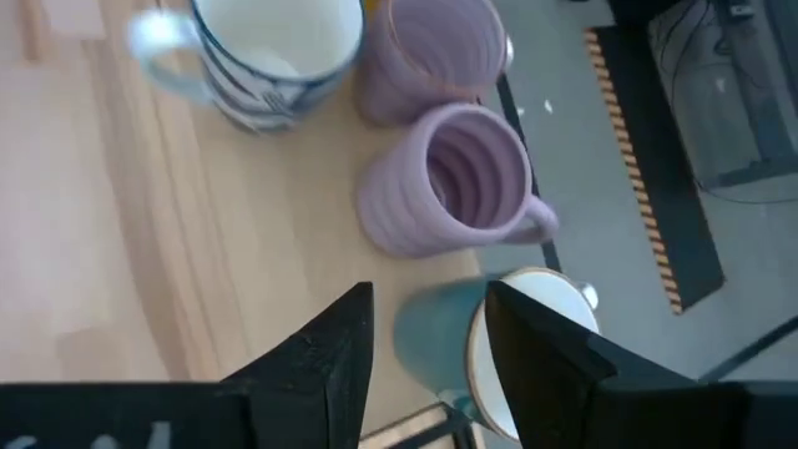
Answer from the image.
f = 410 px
Question: Does nudging the pale purple mug @ column 442, row 176 toward the right edge of the picture mean closing in on the patterned white-blue mug @ column 276, row 45 sideways?
Answer: No.

Question: With the gripper at the image centre, which of its sides is less likely to bump the patterned white-blue mug @ column 276, row 45, right or left?
Answer: Right.

Question: In pixel coordinates with the origin at the top-left and y increasing downward, which has the larger y value: the handle @ column 536, row 235 or the patterned white-blue mug @ column 276, row 45?
Answer: The handle.

